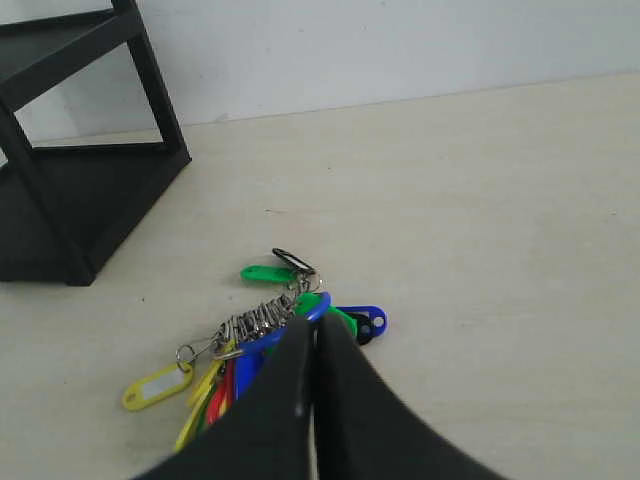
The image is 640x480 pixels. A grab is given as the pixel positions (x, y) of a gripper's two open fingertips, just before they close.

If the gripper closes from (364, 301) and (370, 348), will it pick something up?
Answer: Yes

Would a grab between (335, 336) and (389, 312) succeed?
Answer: No

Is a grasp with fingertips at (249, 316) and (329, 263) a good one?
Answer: No

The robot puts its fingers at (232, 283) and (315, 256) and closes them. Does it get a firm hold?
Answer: Yes

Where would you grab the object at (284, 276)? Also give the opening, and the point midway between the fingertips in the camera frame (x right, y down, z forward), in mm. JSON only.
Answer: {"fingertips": [[274, 298], [284, 245]], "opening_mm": 66, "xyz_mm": [-33, 42, 413]}

